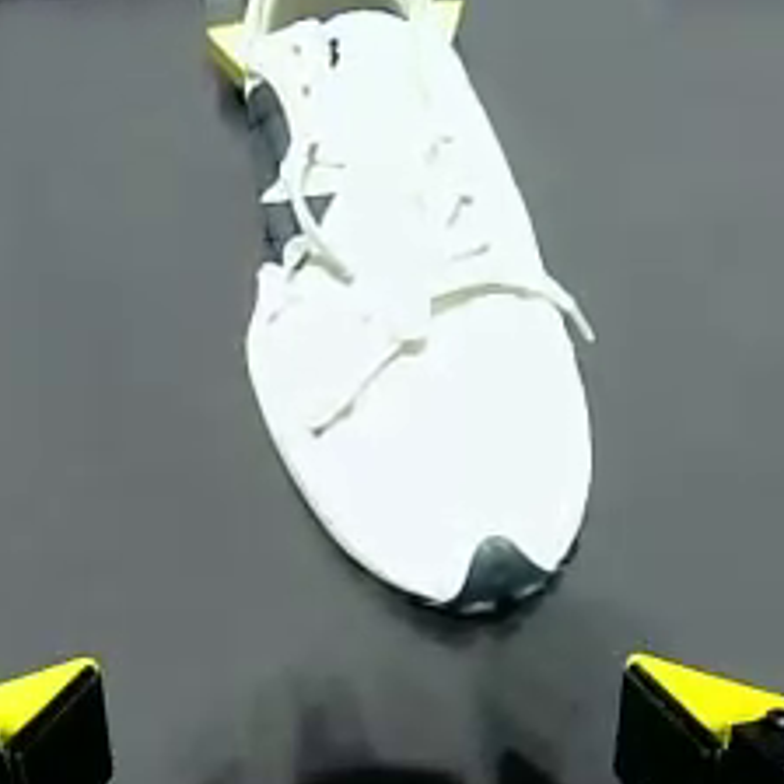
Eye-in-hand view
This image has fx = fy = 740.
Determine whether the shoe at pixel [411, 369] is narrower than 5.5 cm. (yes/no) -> no
